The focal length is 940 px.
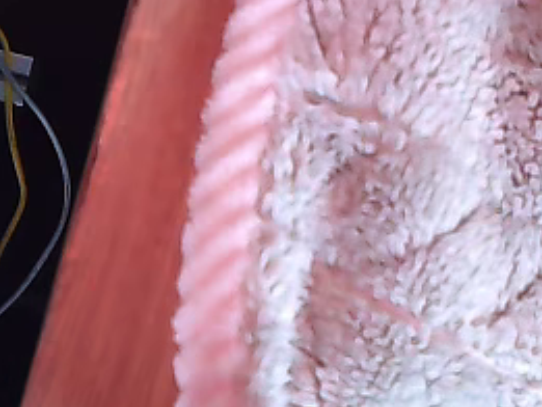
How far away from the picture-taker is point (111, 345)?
130mm

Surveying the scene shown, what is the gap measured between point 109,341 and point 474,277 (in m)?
0.053

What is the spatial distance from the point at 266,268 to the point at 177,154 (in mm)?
21

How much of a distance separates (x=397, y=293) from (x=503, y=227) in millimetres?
18

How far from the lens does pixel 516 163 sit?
0.139m

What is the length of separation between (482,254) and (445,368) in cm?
1.7

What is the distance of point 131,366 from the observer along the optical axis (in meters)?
0.130

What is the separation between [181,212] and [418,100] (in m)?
0.037

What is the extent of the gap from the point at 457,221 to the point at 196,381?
44 millimetres

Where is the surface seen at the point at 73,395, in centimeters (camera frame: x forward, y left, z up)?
(12.8, 2.8, -2.7)

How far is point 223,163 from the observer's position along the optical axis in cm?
13.0

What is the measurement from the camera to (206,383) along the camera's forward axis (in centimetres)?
12.6

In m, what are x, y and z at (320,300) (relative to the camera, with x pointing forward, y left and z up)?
(0.131, -0.007, -0.014)

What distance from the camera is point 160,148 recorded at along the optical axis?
5.30 inches

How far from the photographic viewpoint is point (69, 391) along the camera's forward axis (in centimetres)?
12.9

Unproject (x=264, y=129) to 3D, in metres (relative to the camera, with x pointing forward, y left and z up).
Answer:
(0.131, 0.001, 0.010)

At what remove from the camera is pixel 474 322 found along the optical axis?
134mm

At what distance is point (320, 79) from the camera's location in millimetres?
134
